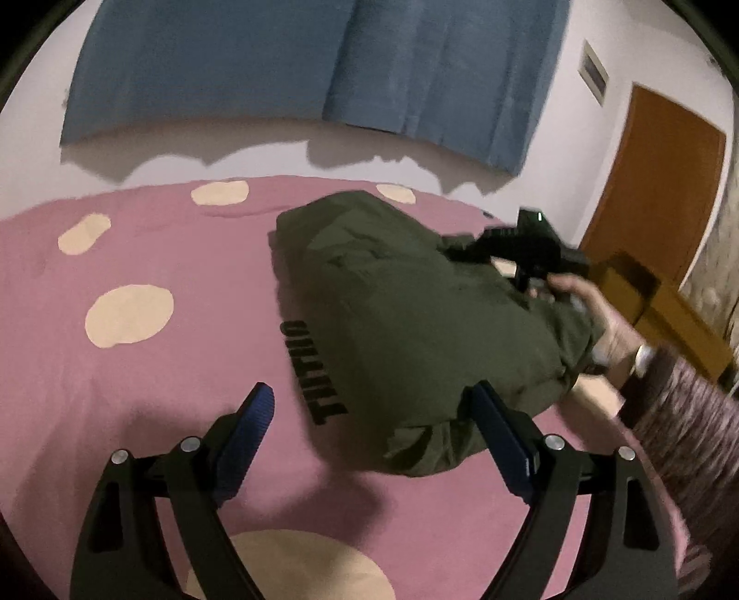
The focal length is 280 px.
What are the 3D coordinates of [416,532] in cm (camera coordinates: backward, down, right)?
(-12.8, 13.1, 2.6)

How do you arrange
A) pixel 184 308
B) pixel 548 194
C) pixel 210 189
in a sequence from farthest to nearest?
pixel 548 194 > pixel 210 189 > pixel 184 308

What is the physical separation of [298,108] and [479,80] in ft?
1.80

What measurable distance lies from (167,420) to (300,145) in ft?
2.30

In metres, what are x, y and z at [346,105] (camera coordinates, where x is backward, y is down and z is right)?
(-0.522, -0.470, -0.060)

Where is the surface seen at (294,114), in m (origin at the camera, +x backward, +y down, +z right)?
(-0.509, -0.443, -0.176)

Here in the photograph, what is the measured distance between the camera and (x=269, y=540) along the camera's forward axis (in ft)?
0.35

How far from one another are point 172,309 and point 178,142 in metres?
0.55

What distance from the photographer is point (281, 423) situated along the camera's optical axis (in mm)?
165

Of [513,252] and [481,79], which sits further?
[481,79]

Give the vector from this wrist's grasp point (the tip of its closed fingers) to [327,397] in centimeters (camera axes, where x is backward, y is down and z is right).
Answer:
(-5.7, 2.5, -3.1)

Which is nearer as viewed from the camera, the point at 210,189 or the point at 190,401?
the point at 190,401

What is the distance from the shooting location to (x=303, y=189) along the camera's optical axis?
483 millimetres

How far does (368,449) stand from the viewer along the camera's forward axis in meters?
0.17

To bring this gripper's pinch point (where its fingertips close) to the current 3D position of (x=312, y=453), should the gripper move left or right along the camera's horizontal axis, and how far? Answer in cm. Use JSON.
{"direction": "left", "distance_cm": 3.6}

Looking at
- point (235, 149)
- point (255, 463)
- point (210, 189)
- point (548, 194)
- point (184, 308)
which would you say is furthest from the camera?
point (548, 194)

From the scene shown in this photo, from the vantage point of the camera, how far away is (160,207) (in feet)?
1.13

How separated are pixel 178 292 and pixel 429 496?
0.26 metres

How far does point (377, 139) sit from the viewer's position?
0.71 meters

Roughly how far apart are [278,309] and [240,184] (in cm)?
34.2

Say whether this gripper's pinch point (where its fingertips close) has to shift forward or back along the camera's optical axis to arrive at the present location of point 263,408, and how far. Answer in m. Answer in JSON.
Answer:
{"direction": "back", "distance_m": 0.034}

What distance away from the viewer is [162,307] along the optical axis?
20.0 centimetres

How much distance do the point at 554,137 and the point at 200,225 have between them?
146.3 cm

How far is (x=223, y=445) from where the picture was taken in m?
0.07

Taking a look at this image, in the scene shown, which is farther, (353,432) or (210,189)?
(210,189)

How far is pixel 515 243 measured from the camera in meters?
0.25

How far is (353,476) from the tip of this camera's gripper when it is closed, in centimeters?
6.9
